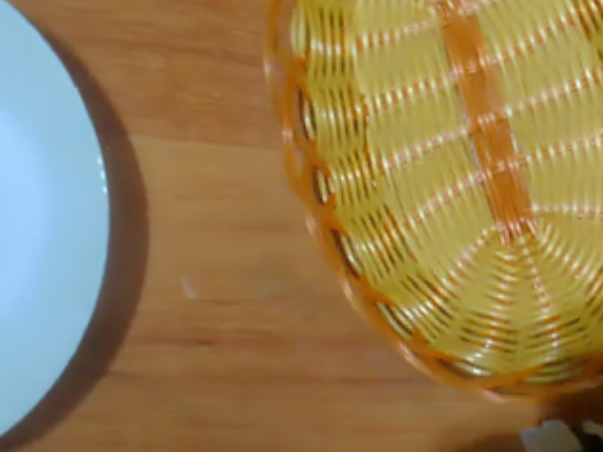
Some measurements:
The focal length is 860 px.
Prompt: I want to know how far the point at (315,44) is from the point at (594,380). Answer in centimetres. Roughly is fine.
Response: Around 16 cm.

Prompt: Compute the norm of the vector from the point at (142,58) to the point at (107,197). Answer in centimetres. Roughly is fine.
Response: Around 6 cm.

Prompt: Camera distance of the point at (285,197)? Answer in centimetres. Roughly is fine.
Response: 35 cm, roughly.

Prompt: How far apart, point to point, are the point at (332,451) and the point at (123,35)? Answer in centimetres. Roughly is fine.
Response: The distance is about 19 cm.

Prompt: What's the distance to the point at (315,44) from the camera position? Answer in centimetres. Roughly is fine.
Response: Around 33 cm.

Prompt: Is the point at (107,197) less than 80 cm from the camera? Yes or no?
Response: Yes.

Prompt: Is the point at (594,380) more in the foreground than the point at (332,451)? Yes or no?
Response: Yes.

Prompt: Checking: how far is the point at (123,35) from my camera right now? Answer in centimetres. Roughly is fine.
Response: Depth: 37 cm.

